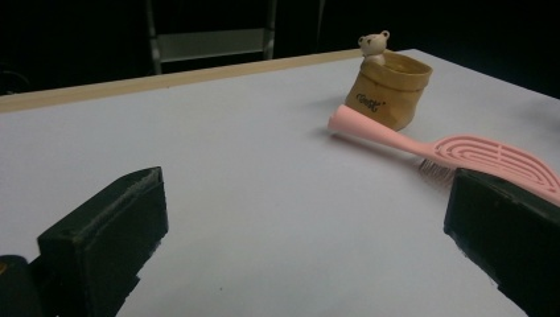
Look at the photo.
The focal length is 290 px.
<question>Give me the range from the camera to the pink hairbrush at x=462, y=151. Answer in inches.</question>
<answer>11.0</answer>
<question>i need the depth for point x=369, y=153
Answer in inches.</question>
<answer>12.4</answer>
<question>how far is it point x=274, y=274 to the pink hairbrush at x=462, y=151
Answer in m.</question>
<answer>0.221</answer>
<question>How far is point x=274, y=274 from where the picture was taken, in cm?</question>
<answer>18.8</answer>
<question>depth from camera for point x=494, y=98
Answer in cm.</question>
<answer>49.8</answer>
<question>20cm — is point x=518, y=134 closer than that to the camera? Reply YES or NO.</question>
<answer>NO</answer>
